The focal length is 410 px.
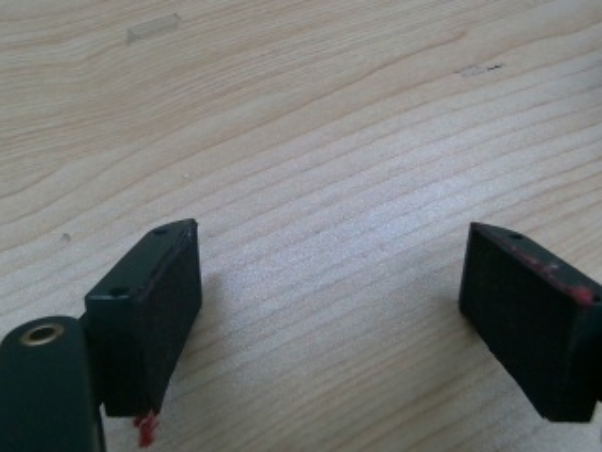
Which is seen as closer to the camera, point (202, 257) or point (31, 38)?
point (202, 257)

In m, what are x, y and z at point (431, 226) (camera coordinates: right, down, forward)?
(0.038, 0.000, 0.120)

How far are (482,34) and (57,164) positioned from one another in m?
0.16

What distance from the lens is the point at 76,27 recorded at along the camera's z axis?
159mm

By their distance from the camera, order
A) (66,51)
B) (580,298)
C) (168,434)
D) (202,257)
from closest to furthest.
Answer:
(580,298)
(168,434)
(202,257)
(66,51)

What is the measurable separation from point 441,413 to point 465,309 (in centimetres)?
2.6

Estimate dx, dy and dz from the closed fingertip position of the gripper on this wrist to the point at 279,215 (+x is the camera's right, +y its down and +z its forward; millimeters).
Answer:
(-13, -11, 6)

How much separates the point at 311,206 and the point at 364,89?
53 mm

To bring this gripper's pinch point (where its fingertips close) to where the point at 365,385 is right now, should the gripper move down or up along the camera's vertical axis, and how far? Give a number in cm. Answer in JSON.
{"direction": "down", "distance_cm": 3.1}

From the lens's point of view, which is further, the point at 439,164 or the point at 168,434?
the point at 439,164

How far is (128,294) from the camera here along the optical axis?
62 millimetres

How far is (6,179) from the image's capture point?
0.405 feet

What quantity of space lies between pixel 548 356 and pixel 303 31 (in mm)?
141

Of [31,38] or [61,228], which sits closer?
[61,228]

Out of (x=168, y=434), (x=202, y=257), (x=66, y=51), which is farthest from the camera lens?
(x=66, y=51)

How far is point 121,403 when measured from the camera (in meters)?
0.06

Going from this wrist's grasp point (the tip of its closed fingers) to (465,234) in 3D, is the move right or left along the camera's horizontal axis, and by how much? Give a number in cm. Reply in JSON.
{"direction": "right", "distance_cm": 4.1}

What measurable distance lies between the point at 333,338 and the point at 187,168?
0.07 metres

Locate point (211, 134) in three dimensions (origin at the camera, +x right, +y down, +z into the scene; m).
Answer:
(-0.030, -0.030, 0.134)

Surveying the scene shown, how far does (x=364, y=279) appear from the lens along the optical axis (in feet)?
0.36

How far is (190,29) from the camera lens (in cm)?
16.0

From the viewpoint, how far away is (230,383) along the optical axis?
0.320 ft

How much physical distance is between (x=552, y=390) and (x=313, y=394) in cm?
5.0

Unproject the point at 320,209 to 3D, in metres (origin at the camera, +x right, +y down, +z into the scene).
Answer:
(0.006, -0.005, 0.121)

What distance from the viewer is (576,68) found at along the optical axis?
0.15 m

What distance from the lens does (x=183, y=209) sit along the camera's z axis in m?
0.12

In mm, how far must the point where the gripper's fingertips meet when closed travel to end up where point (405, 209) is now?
28
